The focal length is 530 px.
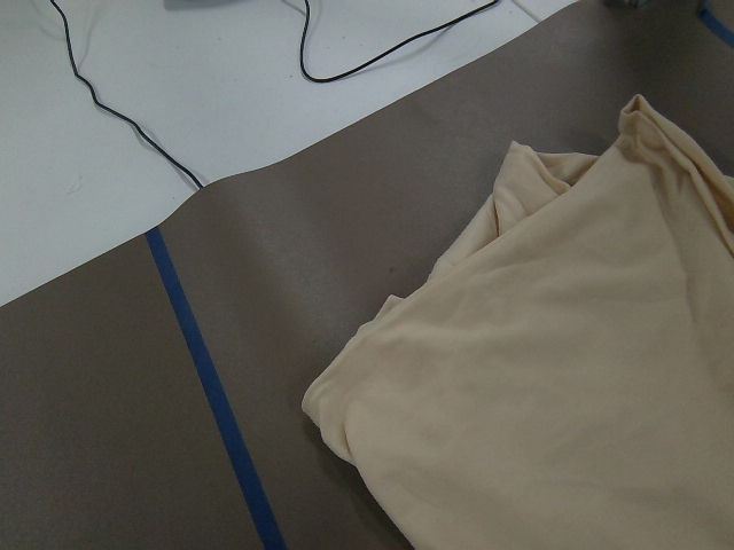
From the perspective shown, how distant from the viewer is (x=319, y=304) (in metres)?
0.31

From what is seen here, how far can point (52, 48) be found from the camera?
657 millimetres

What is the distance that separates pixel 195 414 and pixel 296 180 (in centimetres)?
16.2

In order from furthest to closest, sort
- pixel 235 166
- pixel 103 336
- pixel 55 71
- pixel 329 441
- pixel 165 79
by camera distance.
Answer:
pixel 55 71, pixel 165 79, pixel 235 166, pixel 103 336, pixel 329 441

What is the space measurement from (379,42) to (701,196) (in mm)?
387

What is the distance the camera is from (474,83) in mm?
373

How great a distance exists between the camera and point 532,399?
0.26m

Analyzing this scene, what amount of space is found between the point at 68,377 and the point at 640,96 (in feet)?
1.24

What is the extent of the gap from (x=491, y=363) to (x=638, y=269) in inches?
3.84

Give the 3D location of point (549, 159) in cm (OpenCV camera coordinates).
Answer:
(11.3, -7.4, 33.2)

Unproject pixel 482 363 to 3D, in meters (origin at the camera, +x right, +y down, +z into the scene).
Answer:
(0.060, 0.045, 0.278)

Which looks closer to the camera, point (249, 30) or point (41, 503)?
point (41, 503)

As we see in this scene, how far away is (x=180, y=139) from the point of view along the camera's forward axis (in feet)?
1.79

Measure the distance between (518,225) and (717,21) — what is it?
22.3cm

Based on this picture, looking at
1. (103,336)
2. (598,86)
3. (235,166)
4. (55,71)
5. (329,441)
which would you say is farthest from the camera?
(55,71)

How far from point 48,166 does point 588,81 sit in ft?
1.72

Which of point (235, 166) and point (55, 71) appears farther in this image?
point (55, 71)

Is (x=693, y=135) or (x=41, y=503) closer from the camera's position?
(x=41, y=503)

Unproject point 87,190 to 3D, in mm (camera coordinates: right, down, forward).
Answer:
(-279, -87, 531)

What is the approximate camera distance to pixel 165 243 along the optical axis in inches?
13.76

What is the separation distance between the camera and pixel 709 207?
28.5 centimetres

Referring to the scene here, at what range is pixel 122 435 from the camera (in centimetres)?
29.2

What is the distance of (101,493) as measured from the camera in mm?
279
